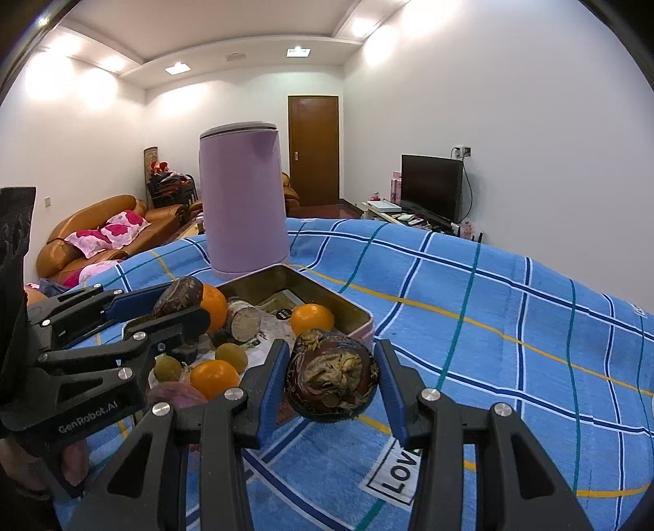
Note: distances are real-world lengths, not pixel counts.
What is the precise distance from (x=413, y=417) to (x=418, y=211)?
2.08 metres

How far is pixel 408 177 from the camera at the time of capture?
6.490ft

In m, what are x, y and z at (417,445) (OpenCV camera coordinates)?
(0.027, 0.051, 0.062)

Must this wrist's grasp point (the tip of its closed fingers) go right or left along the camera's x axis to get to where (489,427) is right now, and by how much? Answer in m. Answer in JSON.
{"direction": "right", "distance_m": 0.050}

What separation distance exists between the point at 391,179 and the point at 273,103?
261.8cm

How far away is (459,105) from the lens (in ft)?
4.30

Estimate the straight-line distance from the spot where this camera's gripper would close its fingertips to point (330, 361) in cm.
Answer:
2.8

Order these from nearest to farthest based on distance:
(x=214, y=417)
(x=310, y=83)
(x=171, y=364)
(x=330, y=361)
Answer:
(x=214, y=417)
(x=330, y=361)
(x=171, y=364)
(x=310, y=83)

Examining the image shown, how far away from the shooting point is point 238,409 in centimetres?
7.1

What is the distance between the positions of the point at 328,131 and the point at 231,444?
4.57 metres

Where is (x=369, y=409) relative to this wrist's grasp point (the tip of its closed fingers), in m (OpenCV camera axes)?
(0.028, 0.060, 0.041)

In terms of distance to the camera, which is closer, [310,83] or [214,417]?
[214,417]

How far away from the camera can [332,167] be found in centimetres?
410.3

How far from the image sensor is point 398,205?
2232mm

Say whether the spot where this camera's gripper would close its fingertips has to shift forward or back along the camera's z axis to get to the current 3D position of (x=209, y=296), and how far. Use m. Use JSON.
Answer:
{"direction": "forward", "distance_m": 0.075}

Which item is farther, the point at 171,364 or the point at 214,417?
the point at 171,364

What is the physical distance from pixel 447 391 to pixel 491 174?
5.297 feet

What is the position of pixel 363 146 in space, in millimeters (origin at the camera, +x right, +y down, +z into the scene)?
(453, -1879, 3110)

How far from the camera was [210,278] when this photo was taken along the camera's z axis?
1.189 ft

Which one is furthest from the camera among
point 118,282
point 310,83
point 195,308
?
point 310,83

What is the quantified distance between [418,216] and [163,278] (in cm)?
192.5

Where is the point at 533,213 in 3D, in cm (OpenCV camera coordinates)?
(111.5, -37.7, 100.4)

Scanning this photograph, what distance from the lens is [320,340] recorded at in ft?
0.36

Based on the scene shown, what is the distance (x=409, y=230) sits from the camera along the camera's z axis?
0.36 m

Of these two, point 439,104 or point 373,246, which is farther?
point 439,104

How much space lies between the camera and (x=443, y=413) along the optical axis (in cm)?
6.5

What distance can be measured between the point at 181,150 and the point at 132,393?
4.65 m
